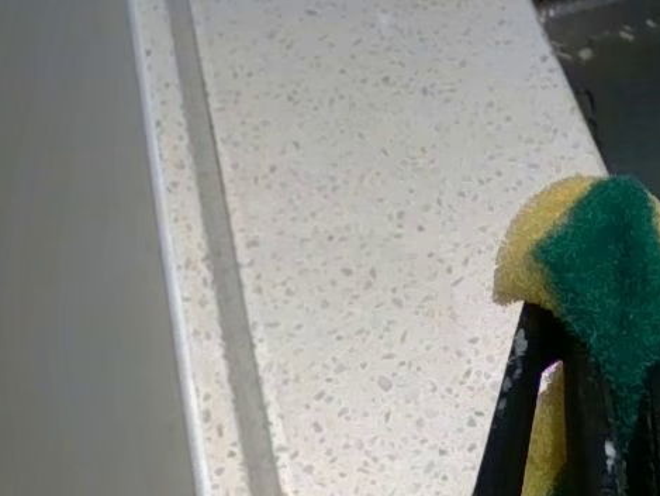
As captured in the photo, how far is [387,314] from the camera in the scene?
0.346m

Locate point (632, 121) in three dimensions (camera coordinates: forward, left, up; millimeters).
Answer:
(623, -209, 89)

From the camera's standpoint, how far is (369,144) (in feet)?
1.327

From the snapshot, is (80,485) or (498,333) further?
(498,333)

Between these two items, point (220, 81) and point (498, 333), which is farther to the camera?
point (220, 81)

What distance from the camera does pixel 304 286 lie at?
36.3 cm

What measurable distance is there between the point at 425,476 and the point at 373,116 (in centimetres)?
17.5

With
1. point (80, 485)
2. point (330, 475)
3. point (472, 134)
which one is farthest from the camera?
point (472, 134)

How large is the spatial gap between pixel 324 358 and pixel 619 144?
0.357 metres

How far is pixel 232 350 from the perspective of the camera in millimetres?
326

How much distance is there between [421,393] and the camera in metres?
0.320

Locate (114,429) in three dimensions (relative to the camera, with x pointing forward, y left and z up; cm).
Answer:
(24.8, 5.4, -4.7)

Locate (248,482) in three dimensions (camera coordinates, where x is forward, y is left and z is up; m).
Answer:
(0.303, 0.026, -0.076)

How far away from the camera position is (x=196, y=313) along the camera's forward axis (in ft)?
1.070

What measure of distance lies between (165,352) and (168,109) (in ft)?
0.365

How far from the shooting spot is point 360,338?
1.118 feet

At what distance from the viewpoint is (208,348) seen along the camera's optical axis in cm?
31.9

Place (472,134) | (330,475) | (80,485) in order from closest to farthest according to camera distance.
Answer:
(80,485), (330,475), (472,134)

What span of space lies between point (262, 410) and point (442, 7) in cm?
22.3

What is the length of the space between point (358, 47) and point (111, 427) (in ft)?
0.812

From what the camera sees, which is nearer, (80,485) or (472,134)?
(80,485)

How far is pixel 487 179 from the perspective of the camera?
37.9 cm

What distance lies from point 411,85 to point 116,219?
165 mm
